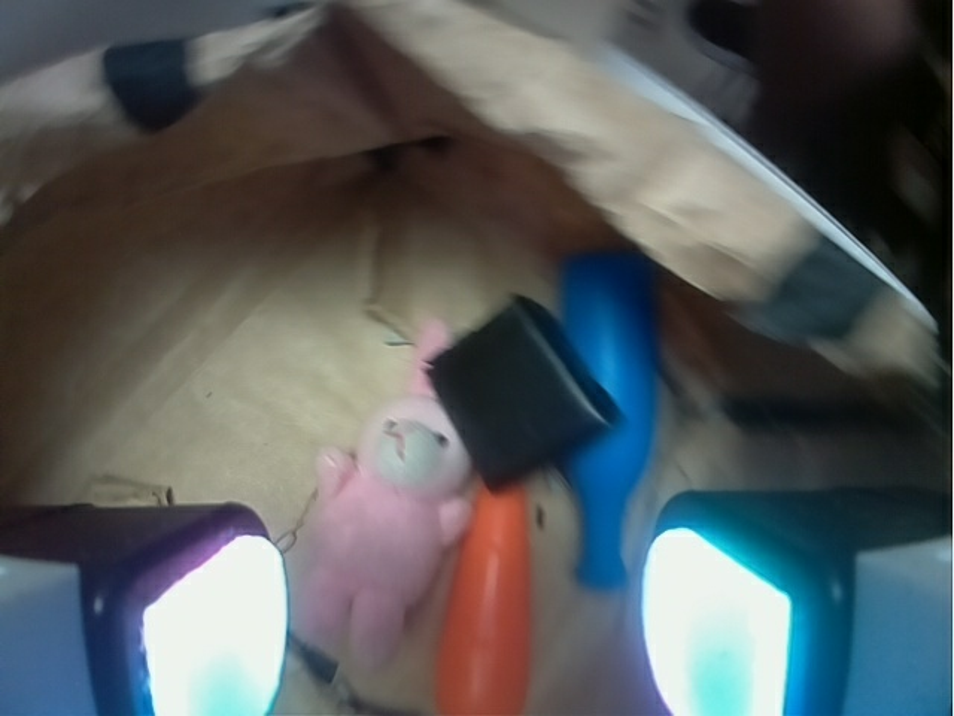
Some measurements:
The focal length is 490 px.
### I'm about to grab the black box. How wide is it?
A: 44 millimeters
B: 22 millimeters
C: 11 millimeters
A

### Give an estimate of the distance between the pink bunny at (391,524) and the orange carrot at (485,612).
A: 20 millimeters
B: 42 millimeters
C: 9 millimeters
B

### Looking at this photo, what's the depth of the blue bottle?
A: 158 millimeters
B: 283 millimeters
A

